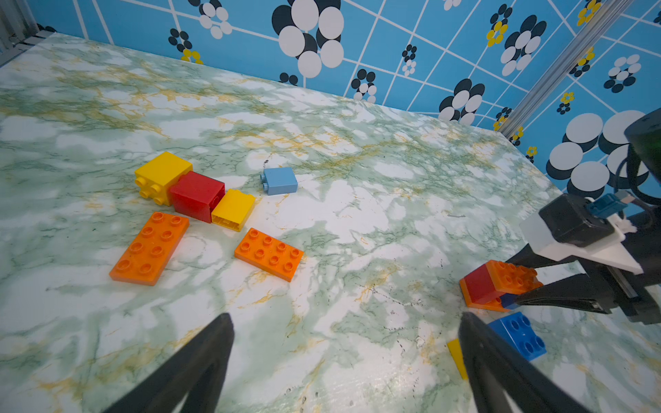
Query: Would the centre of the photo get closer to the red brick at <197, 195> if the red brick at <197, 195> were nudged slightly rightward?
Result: Yes.
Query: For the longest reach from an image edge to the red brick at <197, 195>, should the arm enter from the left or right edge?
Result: Right.
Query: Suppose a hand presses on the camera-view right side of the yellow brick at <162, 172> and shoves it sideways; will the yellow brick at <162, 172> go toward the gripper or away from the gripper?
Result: Away from the gripper.
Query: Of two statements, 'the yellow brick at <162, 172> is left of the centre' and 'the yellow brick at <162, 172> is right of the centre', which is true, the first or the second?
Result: The first.
